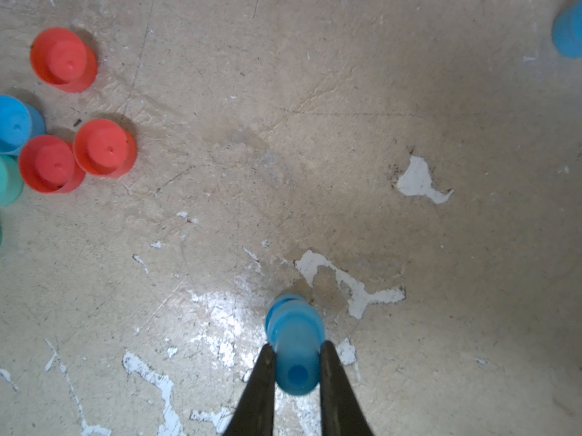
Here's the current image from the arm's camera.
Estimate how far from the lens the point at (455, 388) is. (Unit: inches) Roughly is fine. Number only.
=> 5
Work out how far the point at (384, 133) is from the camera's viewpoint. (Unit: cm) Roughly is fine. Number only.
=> 13
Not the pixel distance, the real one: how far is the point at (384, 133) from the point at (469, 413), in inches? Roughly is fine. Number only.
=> 6
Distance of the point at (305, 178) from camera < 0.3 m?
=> Yes
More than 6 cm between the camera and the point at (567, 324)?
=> Yes
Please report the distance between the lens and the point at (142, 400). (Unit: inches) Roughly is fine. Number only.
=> 5
